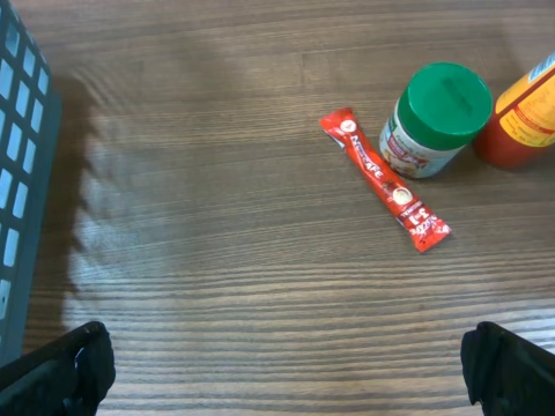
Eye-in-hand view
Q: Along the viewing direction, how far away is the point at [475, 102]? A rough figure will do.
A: 27 cm
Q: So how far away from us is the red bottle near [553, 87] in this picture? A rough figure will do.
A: 26 cm
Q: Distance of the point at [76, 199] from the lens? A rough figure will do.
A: 34 cm
